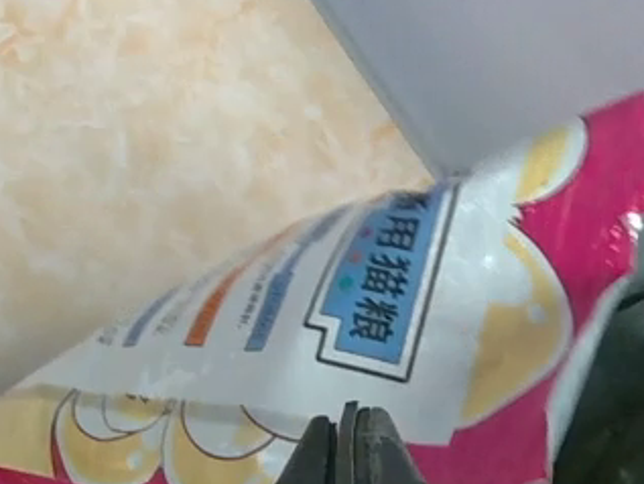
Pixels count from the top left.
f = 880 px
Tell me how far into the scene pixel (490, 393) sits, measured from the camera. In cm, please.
roughly 21.8 centimetres
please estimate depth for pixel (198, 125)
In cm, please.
roughly 56.6 centimetres
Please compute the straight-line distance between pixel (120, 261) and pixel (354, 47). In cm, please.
roughly 33.3 centimetres
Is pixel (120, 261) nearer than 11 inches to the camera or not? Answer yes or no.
no
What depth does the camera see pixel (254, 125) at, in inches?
roughly 23.4 inches
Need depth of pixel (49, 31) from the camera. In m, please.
roughly 0.530 metres
